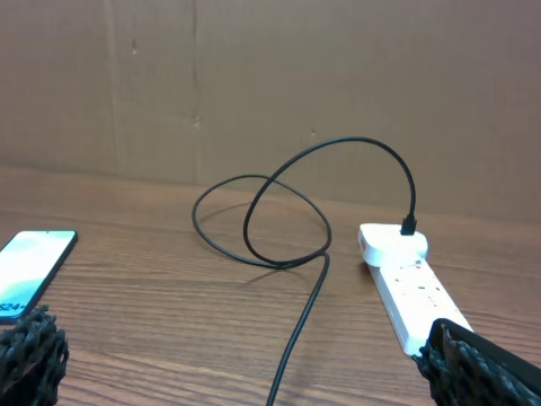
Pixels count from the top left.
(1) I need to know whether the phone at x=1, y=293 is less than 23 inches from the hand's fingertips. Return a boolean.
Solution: true
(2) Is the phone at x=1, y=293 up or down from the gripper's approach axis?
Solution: down
